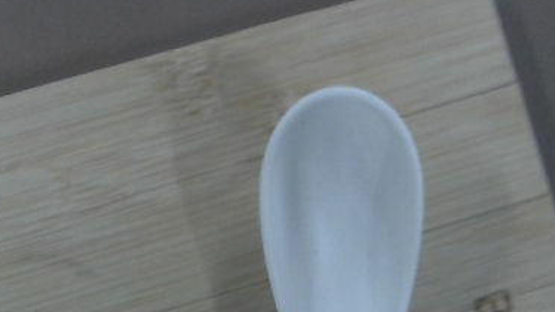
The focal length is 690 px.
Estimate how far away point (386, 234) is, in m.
0.168
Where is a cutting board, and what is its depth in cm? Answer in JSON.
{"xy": [46, 287], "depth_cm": 17.3}
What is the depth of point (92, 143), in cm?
17.8
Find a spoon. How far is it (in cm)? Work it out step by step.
Location: (339, 183)
Edge pixels: (269, 270), (414, 270)
Size in pixels = 414 − 269 = 145 px
Physical size ≈ 3.5 cm
Distance from the camera = focal length × physical size / size in pixels = 690 × 3.5 / 145 = 16.7 cm
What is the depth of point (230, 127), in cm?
18.1
